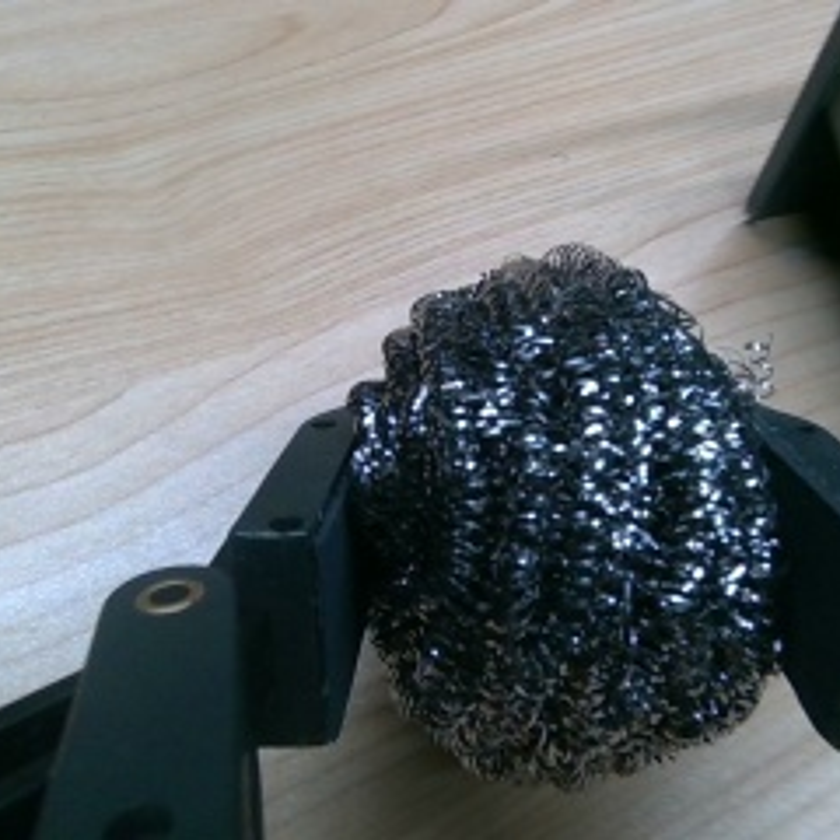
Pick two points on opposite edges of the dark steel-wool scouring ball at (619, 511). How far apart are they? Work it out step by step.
Real size ≈ 4.1 cm
Endpoints: (372, 540), (768, 495)
Size in the image = √((768 − 372)² + (540 − 495)²) = 399 px
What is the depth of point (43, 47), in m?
0.181
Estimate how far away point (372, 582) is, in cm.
8.5
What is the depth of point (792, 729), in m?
0.122
